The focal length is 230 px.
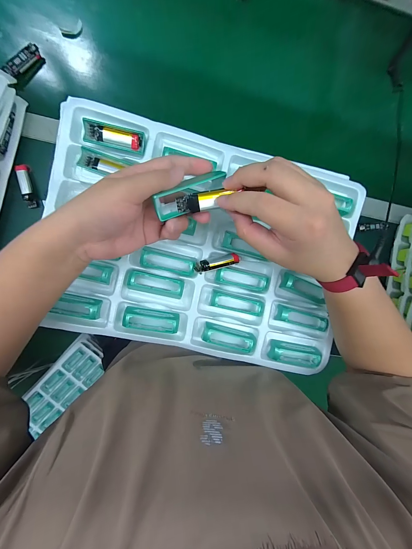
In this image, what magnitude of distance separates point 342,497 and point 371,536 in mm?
22

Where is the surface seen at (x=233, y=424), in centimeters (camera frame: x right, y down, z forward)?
(2.7, 14.9, 23.0)

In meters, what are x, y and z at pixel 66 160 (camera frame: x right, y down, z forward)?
(-0.193, -0.158, 0.322)

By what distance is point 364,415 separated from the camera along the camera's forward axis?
0.26 m

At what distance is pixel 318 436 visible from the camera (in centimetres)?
23.1

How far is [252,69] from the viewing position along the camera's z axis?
1.993ft

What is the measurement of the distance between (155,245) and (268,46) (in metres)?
0.61

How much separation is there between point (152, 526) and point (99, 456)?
0.06 m

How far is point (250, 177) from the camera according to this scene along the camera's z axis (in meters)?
0.20

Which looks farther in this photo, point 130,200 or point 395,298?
point 395,298

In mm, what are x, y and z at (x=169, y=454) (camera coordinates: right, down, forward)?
(-30, 145, 186)

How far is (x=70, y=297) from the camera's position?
0.32 meters

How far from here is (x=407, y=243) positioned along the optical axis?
0.47 metres

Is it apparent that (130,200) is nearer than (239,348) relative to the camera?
Yes

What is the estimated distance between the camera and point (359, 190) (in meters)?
0.37

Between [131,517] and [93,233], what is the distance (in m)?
0.21

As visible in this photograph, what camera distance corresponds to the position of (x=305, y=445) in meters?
0.22

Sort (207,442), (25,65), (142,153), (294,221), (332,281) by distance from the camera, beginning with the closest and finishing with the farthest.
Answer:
(294,221) < (207,442) < (332,281) < (142,153) < (25,65)

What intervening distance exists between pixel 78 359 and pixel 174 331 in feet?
2.56

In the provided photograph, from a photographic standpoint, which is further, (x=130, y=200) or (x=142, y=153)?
(x=142, y=153)

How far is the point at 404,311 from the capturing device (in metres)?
0.45

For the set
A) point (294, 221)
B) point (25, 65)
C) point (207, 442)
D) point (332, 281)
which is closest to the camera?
point (294, 221)

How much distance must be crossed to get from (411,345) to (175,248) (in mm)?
340
